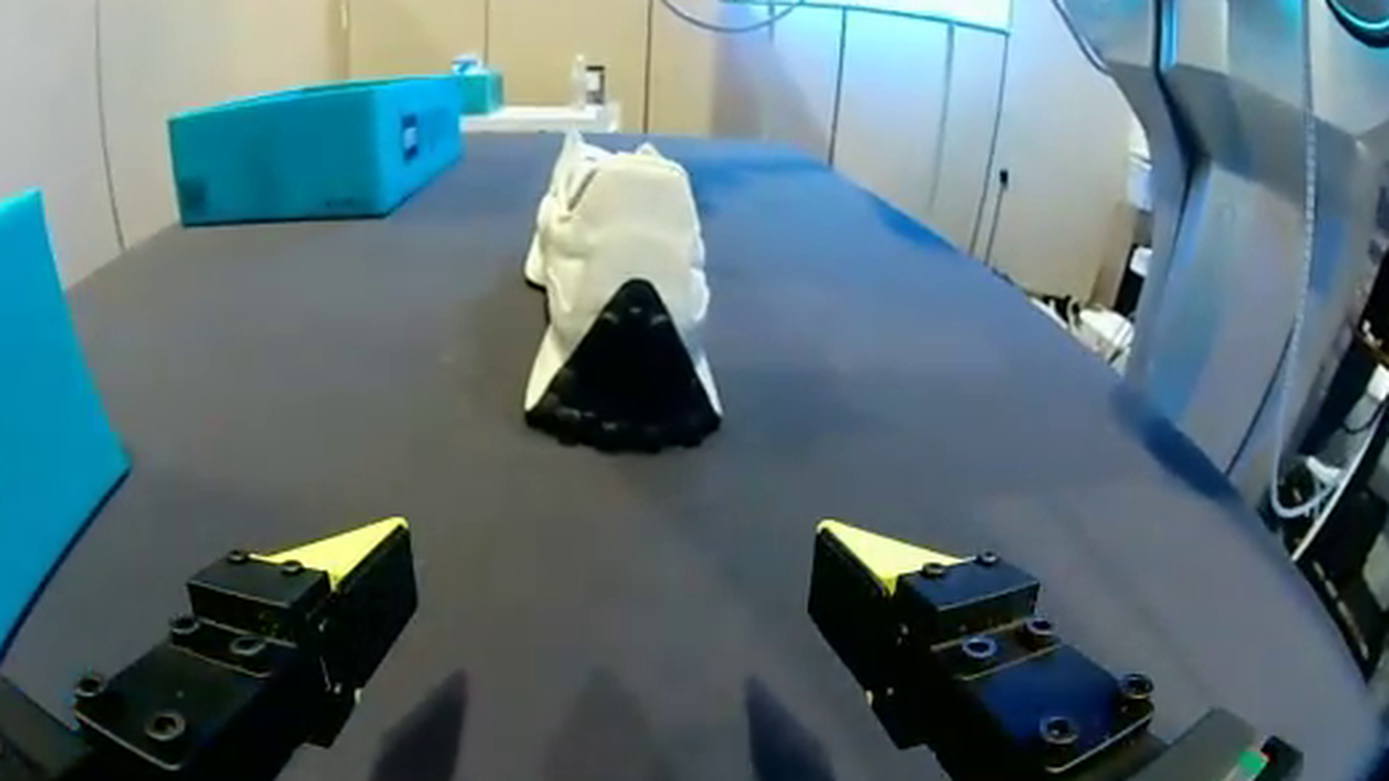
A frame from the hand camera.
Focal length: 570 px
[INFO] the shoebox near column 339, row 150 distance from viewpoint: 52.5 centimeters
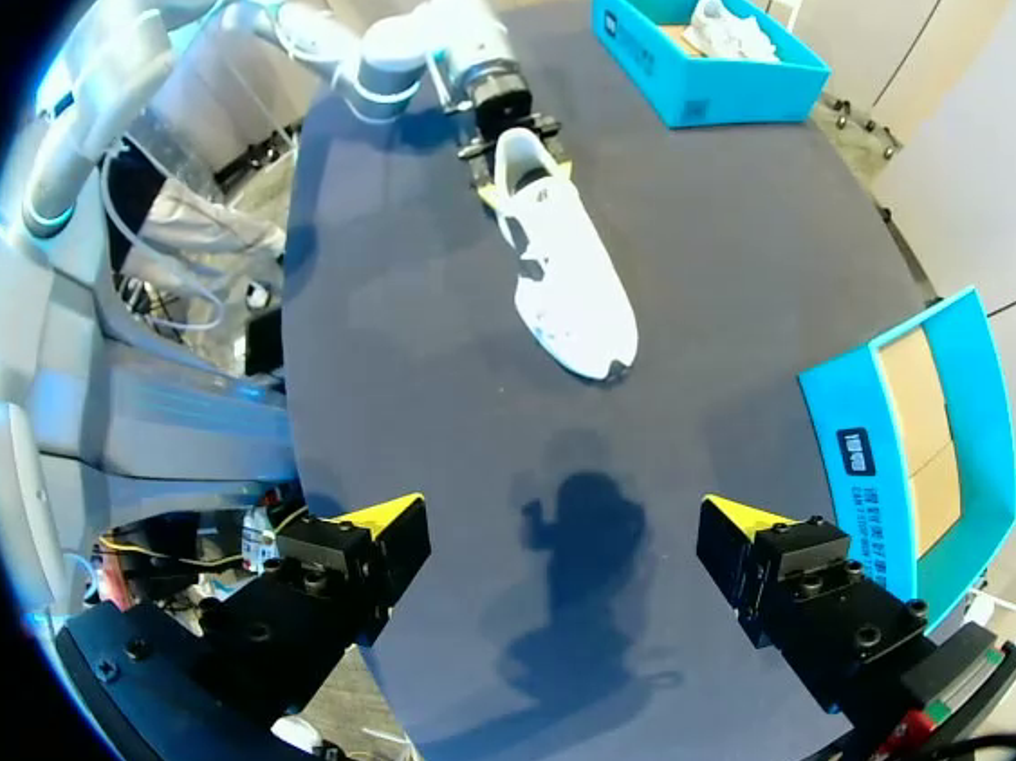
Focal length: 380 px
[INFO] the white shoe near column 572, row 303 distance from viewpoint: 36.1 centimeters
